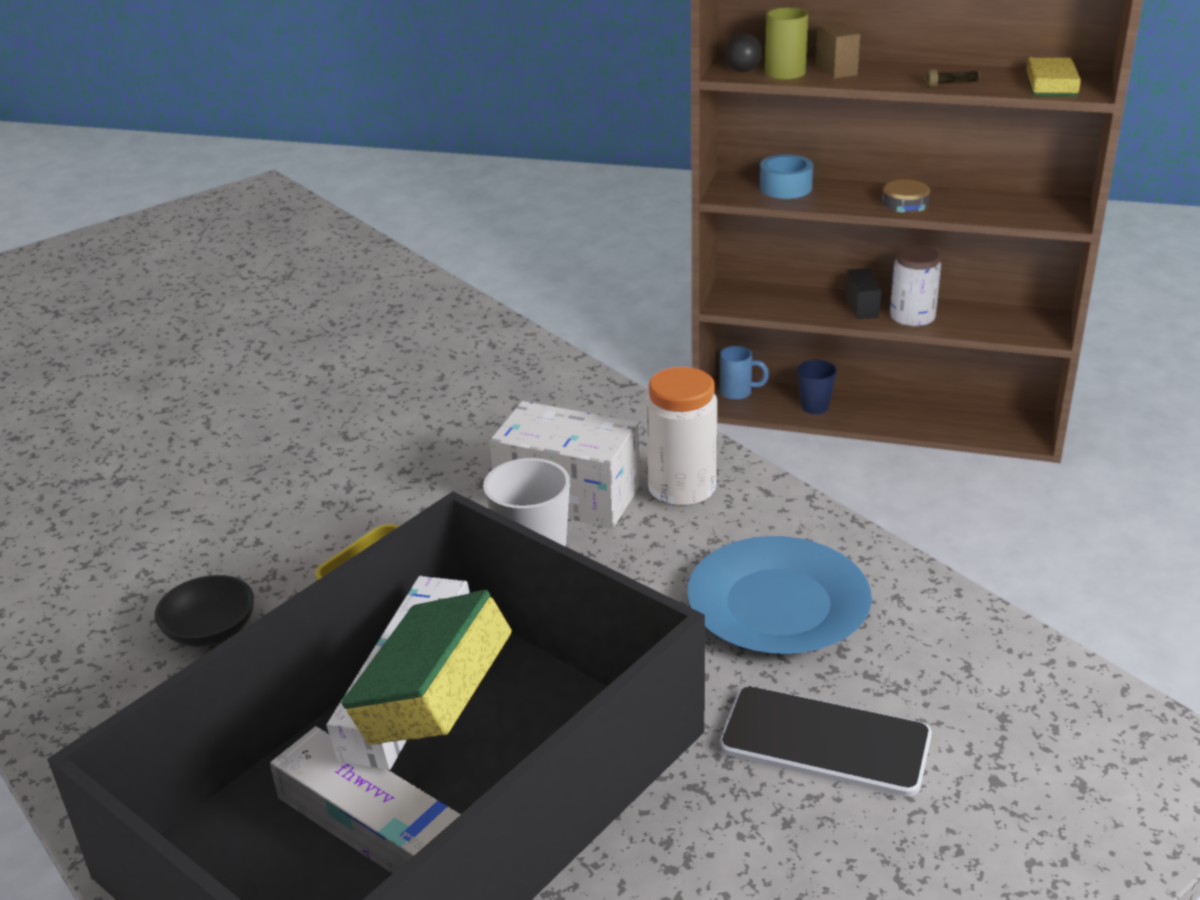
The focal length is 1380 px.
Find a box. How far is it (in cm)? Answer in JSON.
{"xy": [358, 801], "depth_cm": 97.3}
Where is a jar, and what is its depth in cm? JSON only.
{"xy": [681, 436], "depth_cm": 127.0}
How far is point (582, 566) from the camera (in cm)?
106.3
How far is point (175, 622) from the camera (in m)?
1.195
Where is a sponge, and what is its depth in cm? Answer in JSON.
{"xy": [427, 669], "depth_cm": 93.0}
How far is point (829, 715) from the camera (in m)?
1.071
